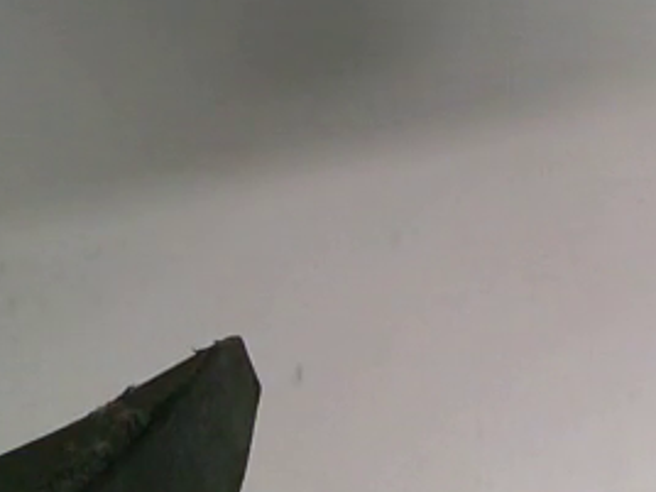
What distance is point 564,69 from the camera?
0.855 ft

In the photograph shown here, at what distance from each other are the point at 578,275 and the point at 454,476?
66mm

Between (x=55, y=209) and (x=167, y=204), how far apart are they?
1.20 inches

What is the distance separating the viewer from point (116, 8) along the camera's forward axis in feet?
0.887

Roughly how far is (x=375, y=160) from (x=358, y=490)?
92mm

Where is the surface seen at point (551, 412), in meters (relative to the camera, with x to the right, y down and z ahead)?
(0.063, 0.047, 0.265)

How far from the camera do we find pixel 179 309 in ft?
0.894

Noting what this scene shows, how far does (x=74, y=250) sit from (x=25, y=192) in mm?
21

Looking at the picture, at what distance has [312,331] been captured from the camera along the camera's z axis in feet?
0.884

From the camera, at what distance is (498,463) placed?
0.266m

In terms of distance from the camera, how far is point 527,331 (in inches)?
10.40

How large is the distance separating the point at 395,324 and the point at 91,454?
0.170m

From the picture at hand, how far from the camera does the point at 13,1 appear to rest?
0.895 feet

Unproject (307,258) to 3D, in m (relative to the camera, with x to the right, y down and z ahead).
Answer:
(-0.005, 0.003, 0.269)

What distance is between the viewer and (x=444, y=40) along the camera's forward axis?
0.263 meters

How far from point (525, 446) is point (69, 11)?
0.569 ft

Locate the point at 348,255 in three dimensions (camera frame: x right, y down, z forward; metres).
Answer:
(0.006, 0.003, 0.268)

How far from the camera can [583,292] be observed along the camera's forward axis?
0.262 meters
